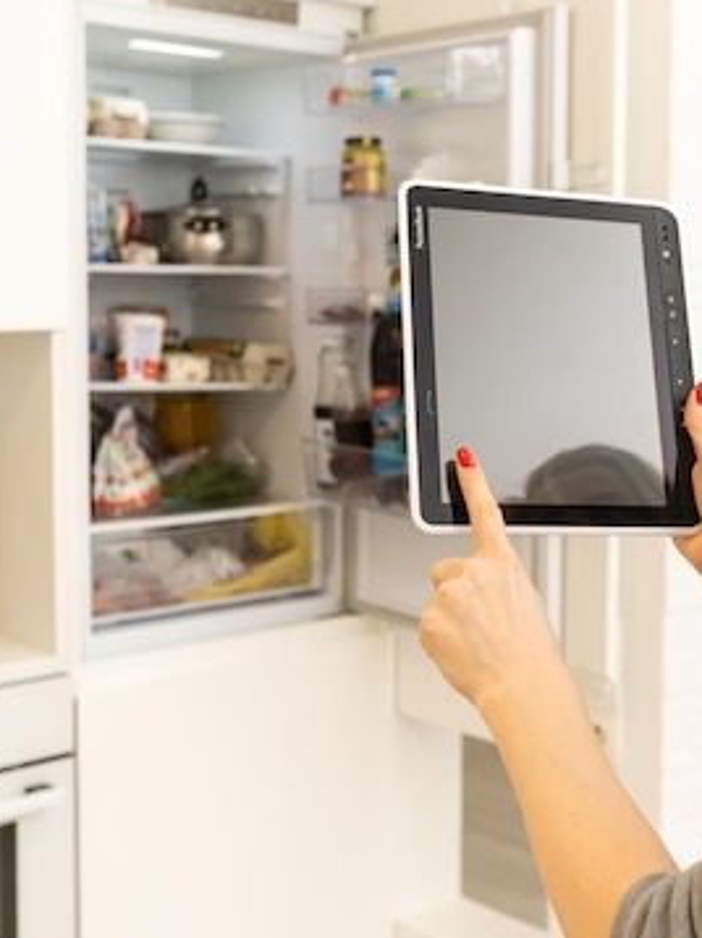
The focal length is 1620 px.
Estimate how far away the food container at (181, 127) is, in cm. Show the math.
Edge pixels: (149, 124), (221, 130)
Physical span: about 11.6 cm
Span in the image = sqrt((221 - 149)^2 + (130 - 124)^2) = 72 px
Depth = focal length * physical span / span in the image = 1620 * 11.6 / 72 = 261.0 cm
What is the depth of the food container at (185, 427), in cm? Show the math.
Edge pixels: (154, 423), (218, 423)
Physical span: about 11.0 cm
Span in the image = 218 - 154 = 64 px
Depth = focal length * physical span / span in the image = 1620 * 11.0 / 64 = 278.4 cm
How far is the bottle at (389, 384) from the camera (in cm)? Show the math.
Edge pixels: (384, 302), (389, 477)
Physical span: about 26.7 cm
Span in the image = sqrt((389 - 384)^2 + (477 - 302)^2) = 175 px
Depth = focal length * physical span / span in the image = 1620 * 26.7 / 175 = 247.2 cm
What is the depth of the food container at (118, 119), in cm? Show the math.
Edge pixels: (87, 117), (149, 117)
Physical span: about 9.6 cm
Span in the image = 149 - 87 = 62 px
Depth = focal length * physical span / span in the image = 1620 * 9.6 / 62 = 250.8 cm
